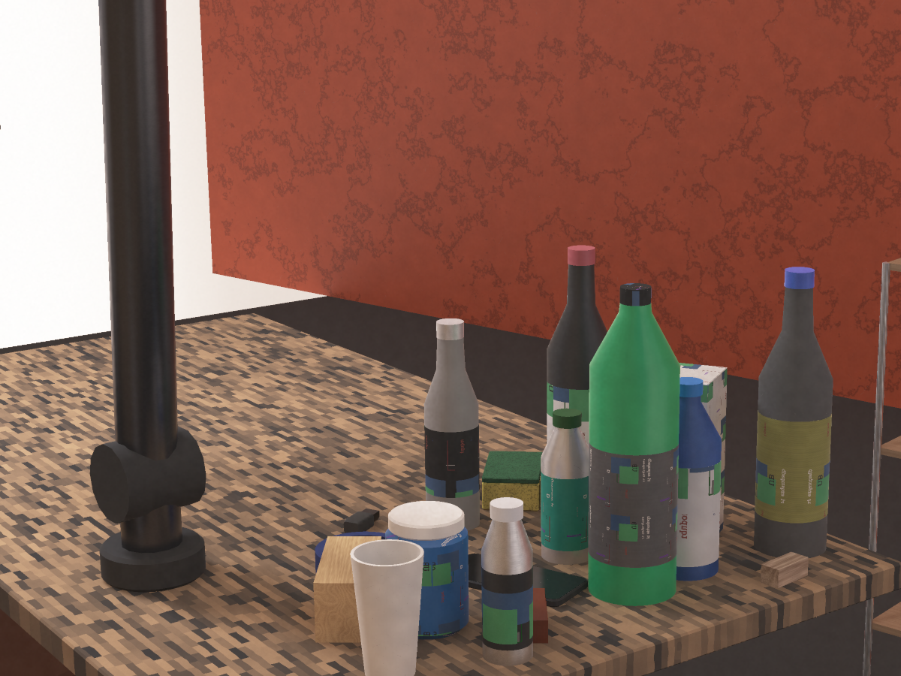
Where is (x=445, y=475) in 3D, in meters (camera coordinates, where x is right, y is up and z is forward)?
(-0.005, -0.150, 1.892)

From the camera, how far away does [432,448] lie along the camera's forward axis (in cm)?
189.3

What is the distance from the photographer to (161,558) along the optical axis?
1.749 metres

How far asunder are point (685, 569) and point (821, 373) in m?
0.245

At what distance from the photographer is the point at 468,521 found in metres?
1.910

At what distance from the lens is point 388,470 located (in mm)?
2117

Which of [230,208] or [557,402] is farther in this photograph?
[230,208]

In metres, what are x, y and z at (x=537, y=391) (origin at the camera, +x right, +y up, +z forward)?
(0.276, -0.170, 5.485)

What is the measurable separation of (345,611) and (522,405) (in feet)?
12.227

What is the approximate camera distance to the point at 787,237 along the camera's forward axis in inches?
212.52

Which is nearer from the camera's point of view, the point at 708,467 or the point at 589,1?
the point at 708,467

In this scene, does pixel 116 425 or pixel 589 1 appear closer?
pixel 116 425

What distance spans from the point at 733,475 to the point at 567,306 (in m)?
2.854

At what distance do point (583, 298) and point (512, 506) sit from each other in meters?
0.413

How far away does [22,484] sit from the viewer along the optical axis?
2085 millimetres

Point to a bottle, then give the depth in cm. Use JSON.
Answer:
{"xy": [452, 427], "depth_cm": 187.8}

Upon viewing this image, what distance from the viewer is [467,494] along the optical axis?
1902mm

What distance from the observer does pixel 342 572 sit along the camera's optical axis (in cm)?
163.9

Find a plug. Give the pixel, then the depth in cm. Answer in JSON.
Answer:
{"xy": [361, 520], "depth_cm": 190.3}
